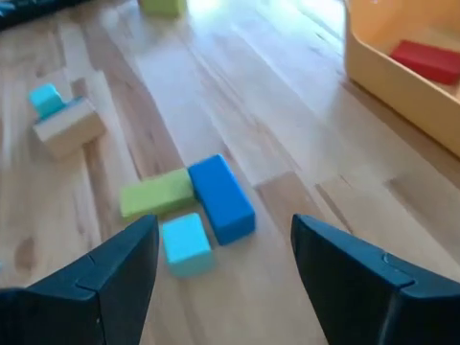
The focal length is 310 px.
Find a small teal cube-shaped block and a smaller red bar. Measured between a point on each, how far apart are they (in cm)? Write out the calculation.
Small teal cube-shaped block: pixel (190, 259), depth ≈ 20.7 cm
Smaller red bar: pixel (439, 63), depth ≈ 28.3 cm
Offset across the image ≈ 27.4 cm
Depth offset = 28.3 − 20.7 = 7.6 cm
Total distance = √(offset across the image² + depth offset²) = √(27.4² + 7.6²) = 28.4 cm
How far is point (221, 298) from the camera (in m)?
0.215
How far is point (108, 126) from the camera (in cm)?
33.7
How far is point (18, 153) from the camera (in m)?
0.334
